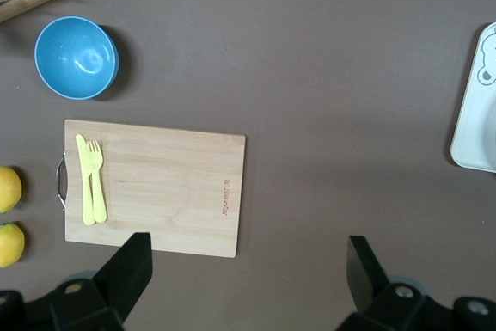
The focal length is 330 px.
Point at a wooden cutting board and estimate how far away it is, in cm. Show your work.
Position in the image: (171, 180)
Opposite edges: (68, 181), (240, 196)
Size in pixels = sqrt((240 - 68)^2 + (196 - 181)^2) = 173 px
Physical size ≈ 32.2 cm
Depth = focal length * physical size / size in pixels = 330 * 32.2 / 173 = 61.4 cm
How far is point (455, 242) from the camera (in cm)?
64.6
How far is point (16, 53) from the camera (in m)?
0.59
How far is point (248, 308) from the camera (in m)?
0.67
